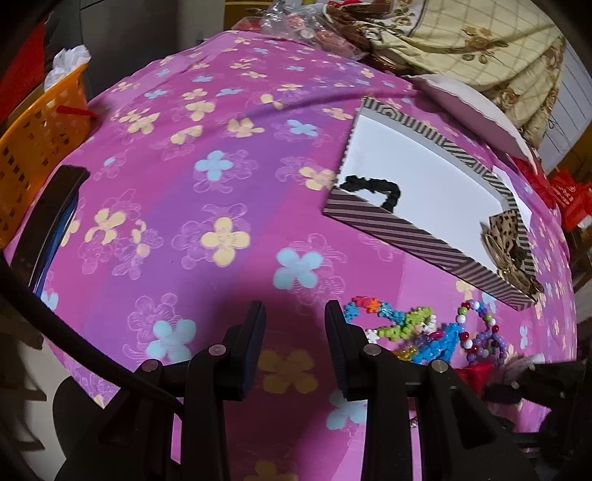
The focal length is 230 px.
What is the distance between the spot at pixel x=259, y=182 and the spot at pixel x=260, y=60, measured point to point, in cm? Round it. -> Around 40 centimetres.
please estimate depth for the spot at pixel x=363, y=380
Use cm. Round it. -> It's 7 centimetres away.
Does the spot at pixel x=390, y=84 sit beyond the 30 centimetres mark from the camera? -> yes
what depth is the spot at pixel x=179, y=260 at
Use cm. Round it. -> About 16 centimetres from the camera.
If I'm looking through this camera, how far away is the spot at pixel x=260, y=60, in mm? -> Looks like 375 millimetres.
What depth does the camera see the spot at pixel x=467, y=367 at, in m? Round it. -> 0.16 metres.
